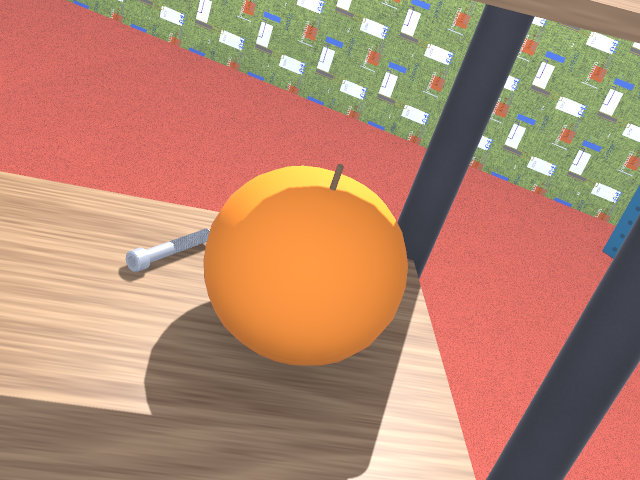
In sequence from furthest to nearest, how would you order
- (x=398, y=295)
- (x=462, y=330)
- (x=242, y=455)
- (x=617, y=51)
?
(x=617, y=51) → (x=462, y=330) → (x=398, y=295) → (x=242, y=455)

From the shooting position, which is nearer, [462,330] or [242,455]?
[242,455]

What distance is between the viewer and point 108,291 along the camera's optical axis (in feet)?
1.248

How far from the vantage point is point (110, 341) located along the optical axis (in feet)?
1.174

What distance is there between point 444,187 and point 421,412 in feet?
0.376

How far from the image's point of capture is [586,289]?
3.029 meters

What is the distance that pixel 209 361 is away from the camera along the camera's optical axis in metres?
0.364

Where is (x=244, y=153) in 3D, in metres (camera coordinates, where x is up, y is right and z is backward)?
(0.285, -0.249, -3.104)

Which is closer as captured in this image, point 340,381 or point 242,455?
point 242,455

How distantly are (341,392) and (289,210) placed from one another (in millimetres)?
81

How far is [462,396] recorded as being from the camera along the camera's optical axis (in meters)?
2.423

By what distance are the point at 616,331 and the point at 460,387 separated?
7.307ft

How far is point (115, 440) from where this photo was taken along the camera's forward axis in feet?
1.050

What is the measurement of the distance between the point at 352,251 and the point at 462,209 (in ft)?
9.603

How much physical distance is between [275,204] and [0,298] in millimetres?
113

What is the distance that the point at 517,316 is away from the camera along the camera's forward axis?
2.791 metres

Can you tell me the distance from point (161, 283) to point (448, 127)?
146 millimetres

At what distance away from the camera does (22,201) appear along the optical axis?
412 millimetres

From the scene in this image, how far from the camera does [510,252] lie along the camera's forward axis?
10.106 ft

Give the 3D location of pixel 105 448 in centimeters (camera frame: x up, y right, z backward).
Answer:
(-7.0, -7.2, -31.6)

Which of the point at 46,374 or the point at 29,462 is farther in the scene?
the point at 46,374

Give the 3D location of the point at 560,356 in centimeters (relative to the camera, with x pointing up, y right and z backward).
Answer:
(-3.6, 7.4, -28.9)

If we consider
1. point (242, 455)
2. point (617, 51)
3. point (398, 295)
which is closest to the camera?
point (242, 455)
